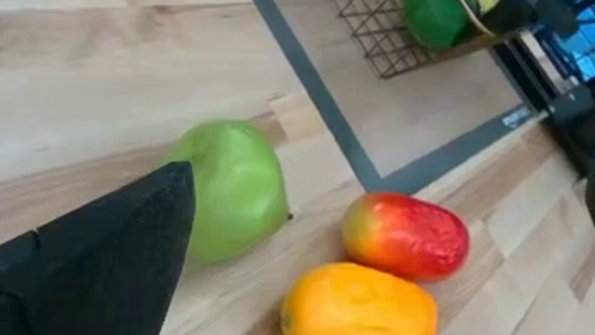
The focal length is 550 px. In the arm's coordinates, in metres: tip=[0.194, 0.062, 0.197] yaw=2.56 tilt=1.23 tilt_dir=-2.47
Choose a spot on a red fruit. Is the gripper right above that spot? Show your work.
Red fruit: at (405, 235)
Where the gripper would land: below the image
Offset right in the image ~ 0.181 m
Offset up in the image ~ 0.119 m
Image right, in the arm's axes = (cos(yaw), sin(yaw)) = (cos(2.56), sin(2.56)) = (-0.836, 0.549)
Image up, in the arm's axes = (-sin(yaw), cos(yaw)) = (-0.549, -0.836)
Move = offset right * image right + offset up * image up = 0.181 * (-0.836, 0.549) + 0.119 * (-0.549, -0.836) = (-0.217, 0.000) m
Goal = tip + move = (0.194, 0.062) + (-0.217, 0.000) = (-0.023, 0.062) m
Distance to move = sqrt((-0.217)**2 + 0.000**2) = 0.217 m
Lined up (within 0.02 m)? 0.217 >= 0.02, so no
